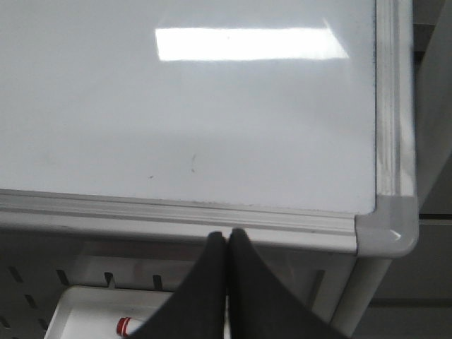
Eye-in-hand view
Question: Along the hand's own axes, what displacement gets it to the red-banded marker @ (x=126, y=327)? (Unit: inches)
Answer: Left 3 in; down 6 in; forward 5 in

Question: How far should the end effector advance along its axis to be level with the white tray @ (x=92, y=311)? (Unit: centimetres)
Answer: 14 cm

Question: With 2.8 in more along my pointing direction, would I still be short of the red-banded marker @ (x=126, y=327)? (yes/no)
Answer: Yes

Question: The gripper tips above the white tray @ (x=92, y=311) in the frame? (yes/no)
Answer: Yes

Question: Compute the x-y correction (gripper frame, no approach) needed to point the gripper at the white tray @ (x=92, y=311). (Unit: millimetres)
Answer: Left 116 mm; down 155 mm

